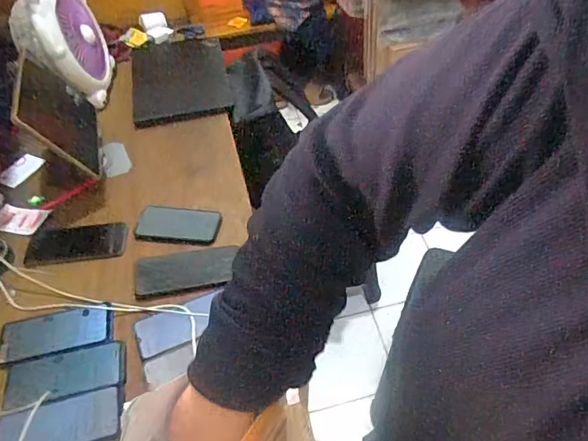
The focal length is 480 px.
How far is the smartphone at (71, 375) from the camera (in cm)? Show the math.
Opposite edges: (4, 389), (125, 363)
Physical size across the view ~ 17.9 cm
Size in the image = sqrt((125 - 4)**2 + (389 - 363)**2) = 124 px
Distance = focal length * physical size / size in the image = 480 * 17.9 / 124 = 69.3 cm
